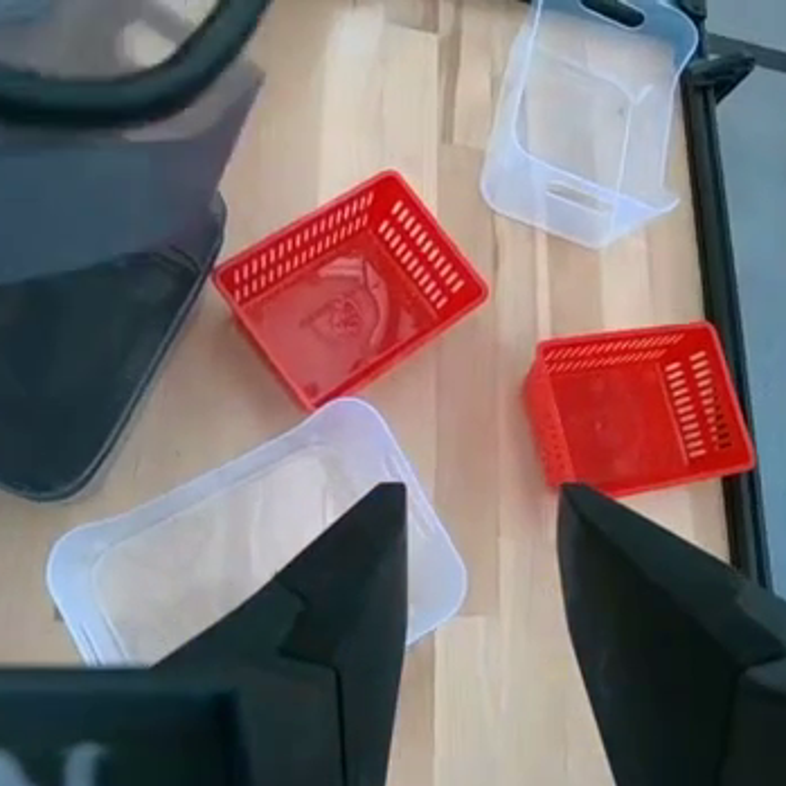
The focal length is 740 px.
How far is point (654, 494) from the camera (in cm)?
57.1
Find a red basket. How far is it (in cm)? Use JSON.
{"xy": [352, 284], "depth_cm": 54.8}
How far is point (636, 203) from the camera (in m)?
0.547
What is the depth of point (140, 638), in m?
0.451
